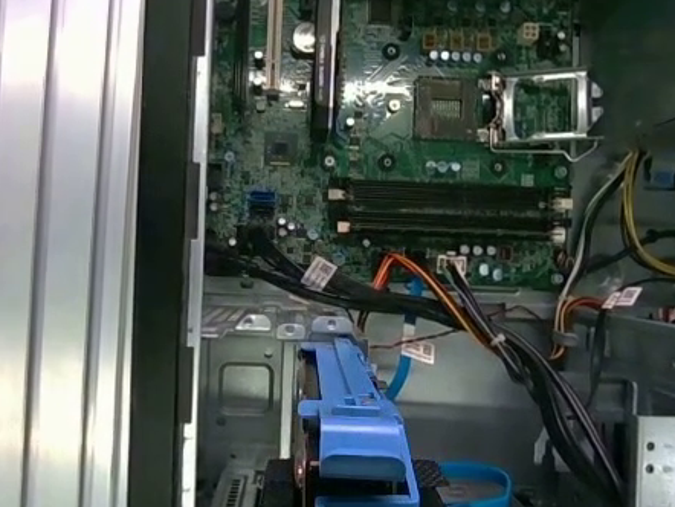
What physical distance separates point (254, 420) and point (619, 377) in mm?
230

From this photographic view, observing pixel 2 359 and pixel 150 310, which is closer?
pixel 150 310

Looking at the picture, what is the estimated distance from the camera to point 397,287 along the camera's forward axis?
0.388m

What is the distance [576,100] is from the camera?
400 mm

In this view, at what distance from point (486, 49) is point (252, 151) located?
0.564ft

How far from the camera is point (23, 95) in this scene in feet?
1.343

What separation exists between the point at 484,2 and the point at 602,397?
10.54 inches

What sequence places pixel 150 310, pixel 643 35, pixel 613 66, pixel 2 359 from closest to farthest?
1. pixel 150 310
2. pixel 643 35
3. pixel 613 66
4. pixel 2 359

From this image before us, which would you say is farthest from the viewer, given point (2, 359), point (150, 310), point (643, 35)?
point (2, 359)

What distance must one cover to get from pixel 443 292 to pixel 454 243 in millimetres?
56

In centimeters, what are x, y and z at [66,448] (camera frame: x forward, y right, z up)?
(40.9, -18.8, -13.5)

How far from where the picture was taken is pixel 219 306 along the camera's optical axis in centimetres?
39.6

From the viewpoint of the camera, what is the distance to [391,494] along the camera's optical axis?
0.126 meters

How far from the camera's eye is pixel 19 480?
406mm

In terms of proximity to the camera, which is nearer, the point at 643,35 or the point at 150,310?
the point at 150,310

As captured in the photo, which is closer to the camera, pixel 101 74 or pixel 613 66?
pixel 613 66

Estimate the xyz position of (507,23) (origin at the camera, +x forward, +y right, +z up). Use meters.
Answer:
(0.415, 0.115, 0.156)

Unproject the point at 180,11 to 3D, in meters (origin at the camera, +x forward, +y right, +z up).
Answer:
(0.244, -0.064, 0.099)

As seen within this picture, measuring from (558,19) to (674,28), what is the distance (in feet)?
0.353

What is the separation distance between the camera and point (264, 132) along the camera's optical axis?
402 millimetres

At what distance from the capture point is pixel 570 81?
41.4 cm

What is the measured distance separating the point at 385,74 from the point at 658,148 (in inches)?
7.27

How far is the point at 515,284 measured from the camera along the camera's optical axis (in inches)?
16.45
